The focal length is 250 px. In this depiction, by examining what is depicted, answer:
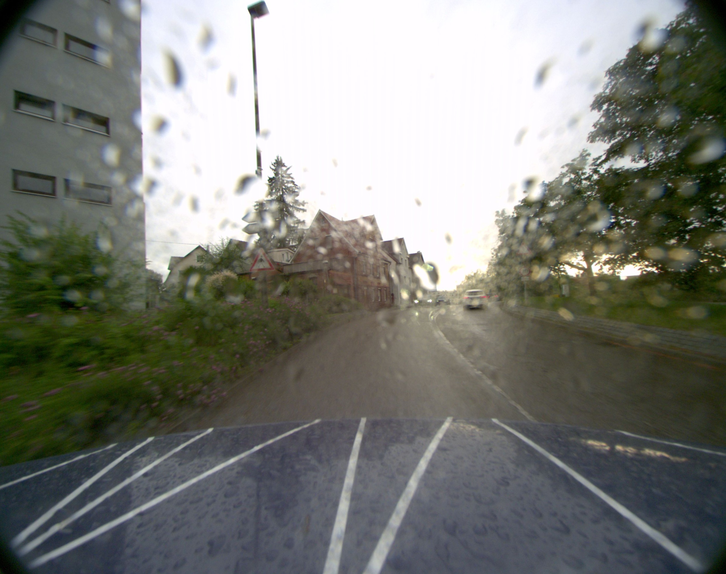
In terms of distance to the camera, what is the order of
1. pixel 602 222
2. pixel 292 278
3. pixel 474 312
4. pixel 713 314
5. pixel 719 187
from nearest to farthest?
pixel 719 187, pixel 713 314, pixel 602 222, pixel 474 312, pixel 292 278

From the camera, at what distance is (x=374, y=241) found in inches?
1172

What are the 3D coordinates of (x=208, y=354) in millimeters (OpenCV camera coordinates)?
(-3097, 1279, 5054)

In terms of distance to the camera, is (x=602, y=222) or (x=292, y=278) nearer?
(x=602, y=222)

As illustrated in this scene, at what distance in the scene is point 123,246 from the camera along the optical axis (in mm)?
9926

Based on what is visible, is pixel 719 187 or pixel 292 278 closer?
pixel 719 187

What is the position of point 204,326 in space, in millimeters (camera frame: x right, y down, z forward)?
(-3134, 710, 5000)

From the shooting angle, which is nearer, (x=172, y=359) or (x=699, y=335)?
(x=172, y=359)

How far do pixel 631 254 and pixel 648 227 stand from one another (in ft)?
4.08

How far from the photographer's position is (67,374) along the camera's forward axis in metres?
3.43

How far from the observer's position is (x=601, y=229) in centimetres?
1278

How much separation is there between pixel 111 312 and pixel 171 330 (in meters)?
1.56

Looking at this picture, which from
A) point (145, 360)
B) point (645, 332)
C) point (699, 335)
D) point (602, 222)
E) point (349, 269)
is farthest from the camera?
point (349, 269)

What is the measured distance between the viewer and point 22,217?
27.5ft

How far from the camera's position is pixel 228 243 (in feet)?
83.3

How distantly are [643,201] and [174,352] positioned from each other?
15.7 metres

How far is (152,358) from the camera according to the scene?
11.3 feet

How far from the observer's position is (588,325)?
806cm

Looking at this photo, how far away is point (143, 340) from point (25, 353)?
1112 millimetres

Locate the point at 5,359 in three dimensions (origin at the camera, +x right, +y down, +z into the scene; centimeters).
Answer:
(-425, 83, 302)

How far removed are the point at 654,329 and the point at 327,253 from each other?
78.7 ft

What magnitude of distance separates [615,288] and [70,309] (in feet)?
116

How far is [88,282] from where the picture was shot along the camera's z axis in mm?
5075
